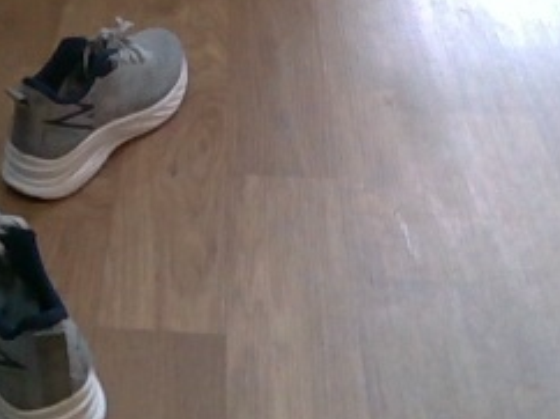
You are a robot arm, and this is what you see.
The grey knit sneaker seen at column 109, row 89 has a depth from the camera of 0.886 m.
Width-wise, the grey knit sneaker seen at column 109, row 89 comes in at 0.104 m.
